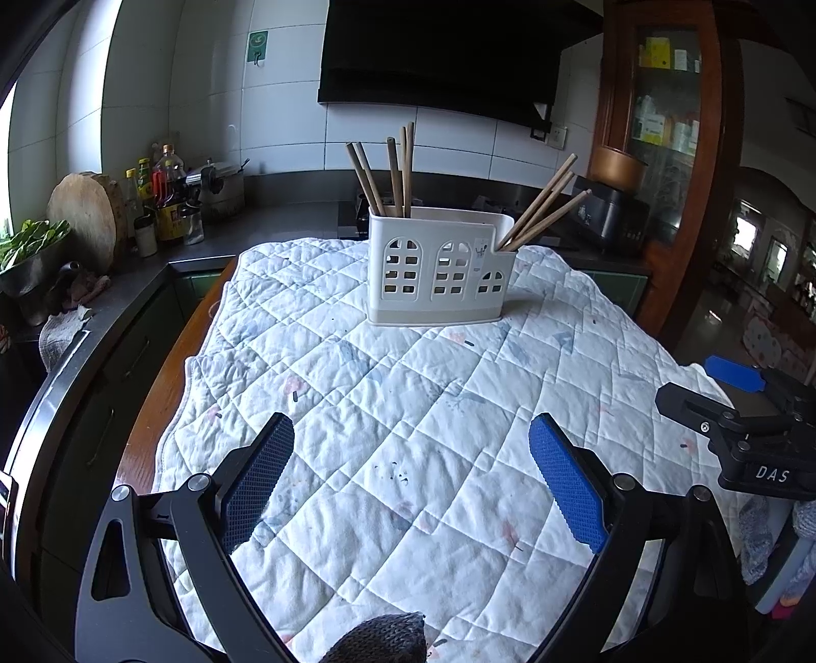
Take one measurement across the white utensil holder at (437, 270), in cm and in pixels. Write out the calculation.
Physical size ≈ 15.6 cm
Edge pixels: (440, 325), (443, 208)
Size in pixels = √((443 − 440)² + (325 − 208)²) = 117 px
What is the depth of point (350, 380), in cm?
32.1
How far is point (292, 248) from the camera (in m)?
0.600
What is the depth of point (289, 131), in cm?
90.6
